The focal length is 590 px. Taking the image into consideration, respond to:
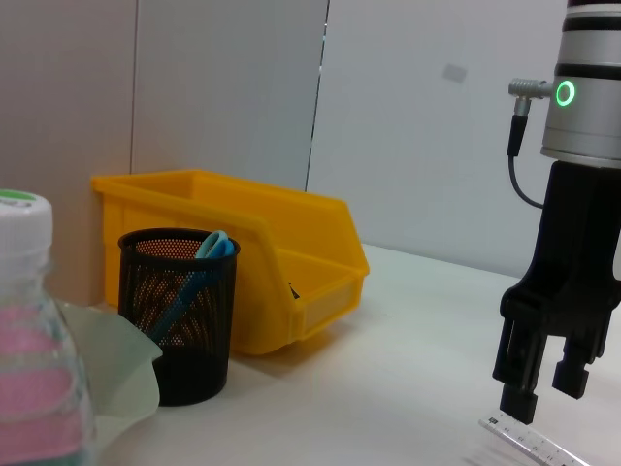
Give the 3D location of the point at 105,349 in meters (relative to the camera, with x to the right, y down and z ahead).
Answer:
(-0.129, 0.074, 0.386)

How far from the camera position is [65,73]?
476mm

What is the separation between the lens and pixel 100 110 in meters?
0.517

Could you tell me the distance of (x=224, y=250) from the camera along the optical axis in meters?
0.419

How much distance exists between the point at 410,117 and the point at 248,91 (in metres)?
0.260

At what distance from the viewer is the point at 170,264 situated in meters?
0.381

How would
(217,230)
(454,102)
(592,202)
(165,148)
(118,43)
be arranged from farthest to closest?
1. (454,102)
2. (165,148)
3. (118,43)
4. (217,230)
5. (592,202)

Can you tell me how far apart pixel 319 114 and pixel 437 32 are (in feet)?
0.671

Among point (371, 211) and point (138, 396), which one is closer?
point (138, 396)

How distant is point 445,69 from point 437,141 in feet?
0.325

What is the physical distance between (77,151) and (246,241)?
0.173m

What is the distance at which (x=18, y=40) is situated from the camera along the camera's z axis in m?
0.434

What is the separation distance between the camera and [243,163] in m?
0.748

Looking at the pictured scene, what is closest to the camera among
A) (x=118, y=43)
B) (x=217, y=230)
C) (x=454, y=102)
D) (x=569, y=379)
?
(x=569, y=379)

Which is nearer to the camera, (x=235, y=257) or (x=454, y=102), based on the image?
(x=235, y=257)

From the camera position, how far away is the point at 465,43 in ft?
2.668

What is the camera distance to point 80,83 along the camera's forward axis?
19.33 inches

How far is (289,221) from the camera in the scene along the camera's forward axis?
22.92 inches

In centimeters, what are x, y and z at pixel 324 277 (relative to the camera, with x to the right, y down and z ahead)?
(2.0, 4.0, 56.9)

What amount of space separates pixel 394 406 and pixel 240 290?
0.147m

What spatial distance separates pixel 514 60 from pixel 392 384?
52.0 centimetres

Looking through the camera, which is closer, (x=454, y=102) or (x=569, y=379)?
(x=569, y=379)

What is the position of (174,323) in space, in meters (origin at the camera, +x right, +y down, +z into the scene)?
(-0.087, 0.059, 0.398)
